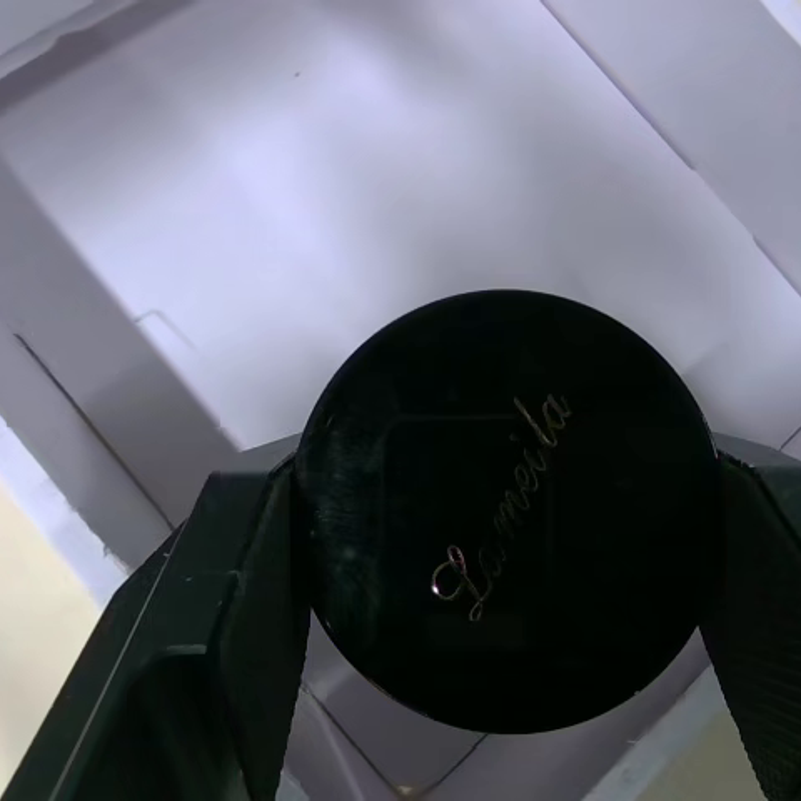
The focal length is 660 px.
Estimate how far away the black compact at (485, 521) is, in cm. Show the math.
Real size ≈ 5.1 cm
Endpoints: (485, 292), (485, 730)
Apparent size = 730 − 292 = 438 px
Distance from the camera = focal length × real size ÷ apparent size = 660 × 5.1 ÷ 438 = 7.7 cm
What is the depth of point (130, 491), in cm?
11.9
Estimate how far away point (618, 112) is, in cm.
15.8
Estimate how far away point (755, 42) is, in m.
0.12
